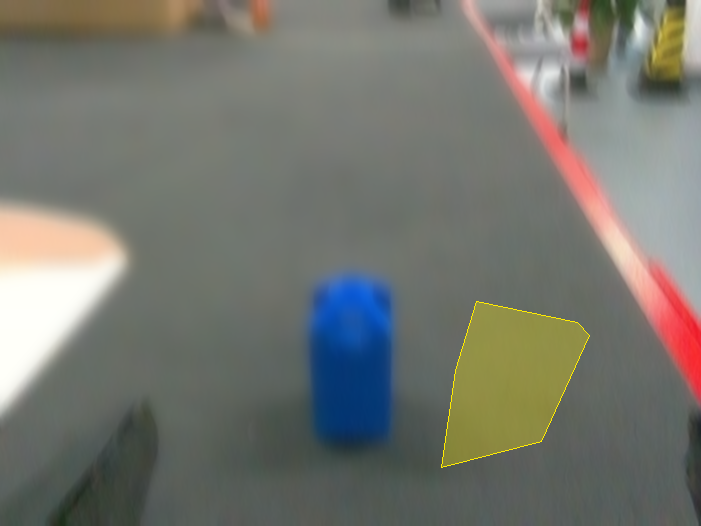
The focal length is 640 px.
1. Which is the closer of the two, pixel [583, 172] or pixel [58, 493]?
pixel [58, 493]
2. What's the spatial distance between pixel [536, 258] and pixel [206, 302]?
293mm
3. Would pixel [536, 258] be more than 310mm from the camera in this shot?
yes
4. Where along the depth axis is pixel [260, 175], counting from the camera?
756mm
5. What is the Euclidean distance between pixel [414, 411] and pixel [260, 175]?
431mm
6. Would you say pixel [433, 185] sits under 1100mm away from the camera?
yes
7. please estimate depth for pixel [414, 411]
401mm
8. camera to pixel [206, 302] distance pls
513mm
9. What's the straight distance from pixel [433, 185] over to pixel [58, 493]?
676mm
